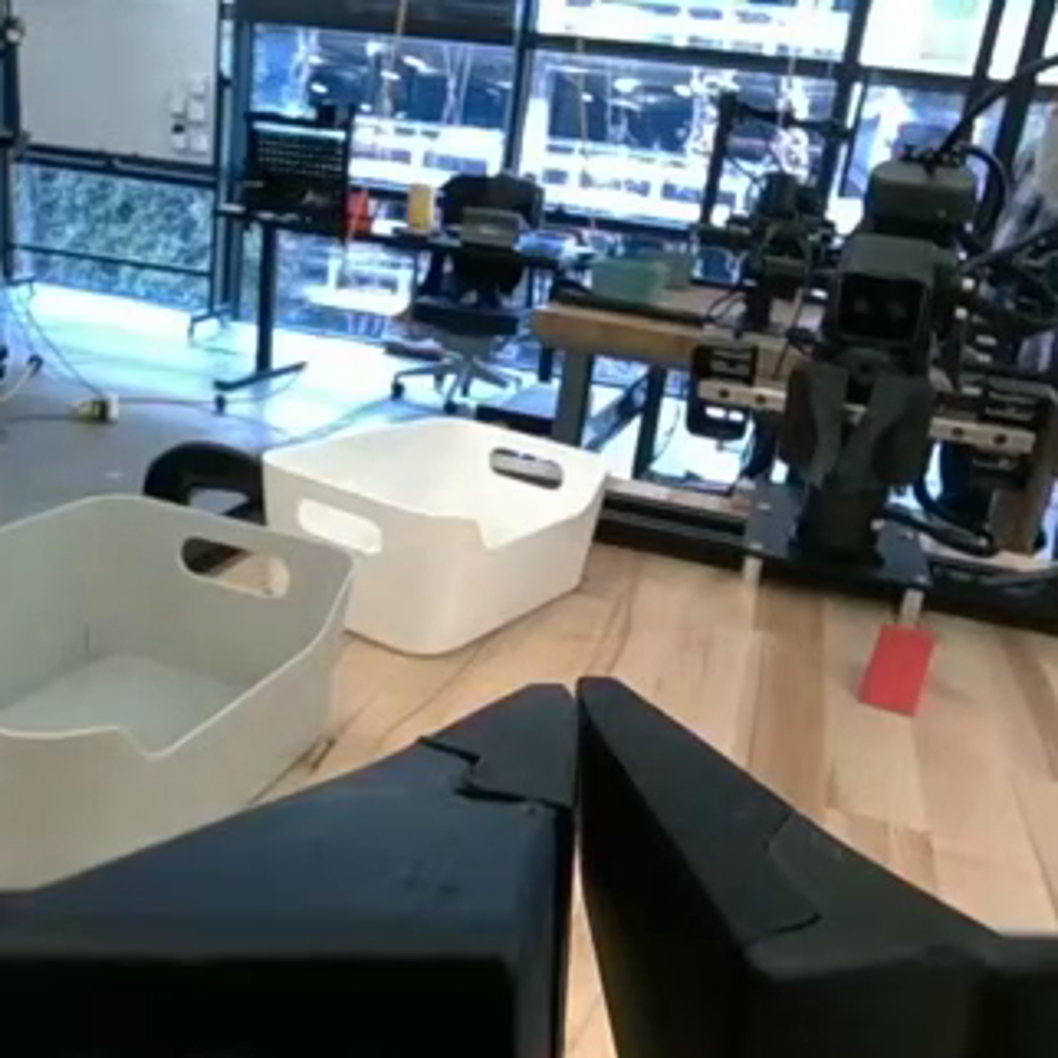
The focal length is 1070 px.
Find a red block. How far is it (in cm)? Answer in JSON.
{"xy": [895, 681], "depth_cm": 57.5}
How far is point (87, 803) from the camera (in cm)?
31.5
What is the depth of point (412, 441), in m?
0.71
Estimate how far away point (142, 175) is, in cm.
466.1
